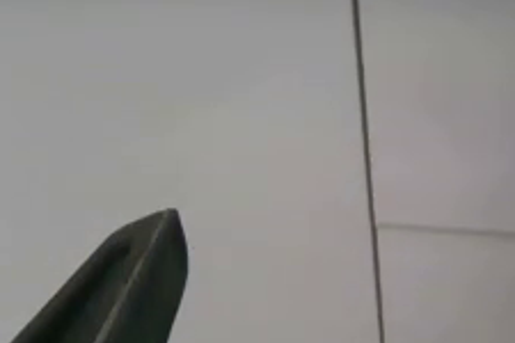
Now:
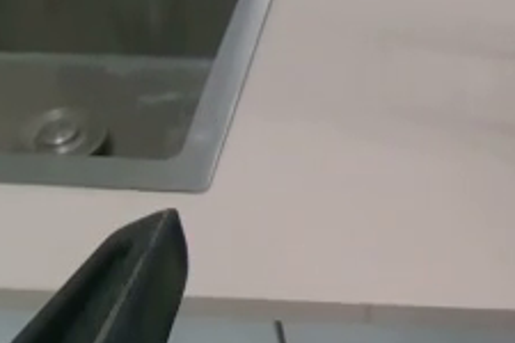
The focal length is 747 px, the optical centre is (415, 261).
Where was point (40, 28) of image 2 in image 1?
out of view
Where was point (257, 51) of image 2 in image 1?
out of view
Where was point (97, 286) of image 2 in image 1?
on the gripper
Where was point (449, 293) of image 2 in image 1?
out of view
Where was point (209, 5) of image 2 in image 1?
out of view
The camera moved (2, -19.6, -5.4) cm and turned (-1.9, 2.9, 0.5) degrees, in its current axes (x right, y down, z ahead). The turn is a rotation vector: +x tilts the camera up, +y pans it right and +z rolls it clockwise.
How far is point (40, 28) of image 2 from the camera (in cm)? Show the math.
Match in image 1: out of view, so can't triangulate
Depth by eye ≈ 73.4 cm
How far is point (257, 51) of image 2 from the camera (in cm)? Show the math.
Match in image 1: out of view, so can't triangulate
Depth by eye ≈ 48.7 cm
